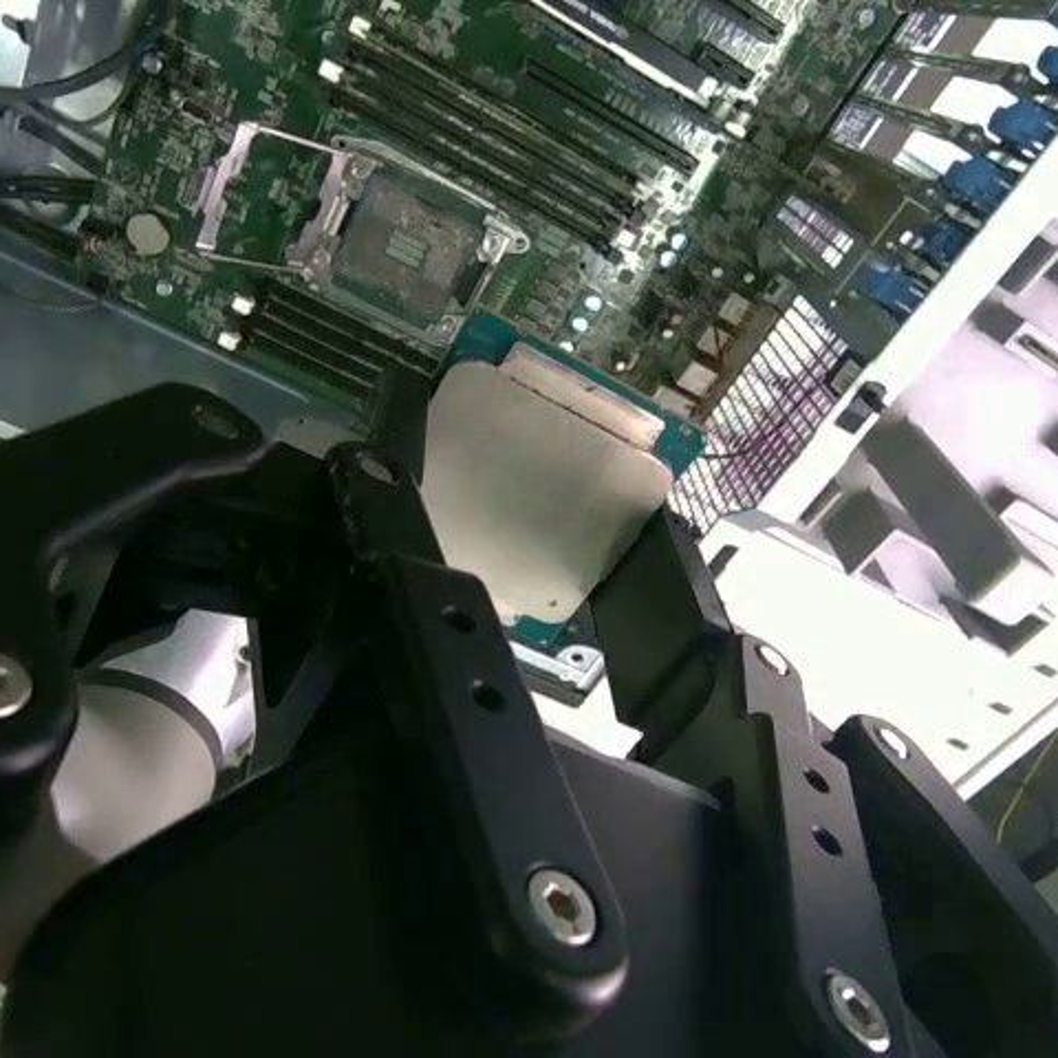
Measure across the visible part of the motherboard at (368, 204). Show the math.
Real span ≈ 32.6 cm
Edge pixels: (93, 204), (776, 204)
Span in the image = 776 - 93 = 683 px
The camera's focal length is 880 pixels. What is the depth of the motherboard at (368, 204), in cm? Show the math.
Distance from the camera = focal length · real span / span in the image = 880 · 32.6 / 683 = 42.0 cm
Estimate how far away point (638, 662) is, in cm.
14.2
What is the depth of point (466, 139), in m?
0.40
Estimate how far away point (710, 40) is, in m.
0.37
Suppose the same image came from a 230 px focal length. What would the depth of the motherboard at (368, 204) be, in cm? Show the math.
Distance from the camera = focal length · real span / span in the image = 230 · 32.6 / 683 = 11.0 cm
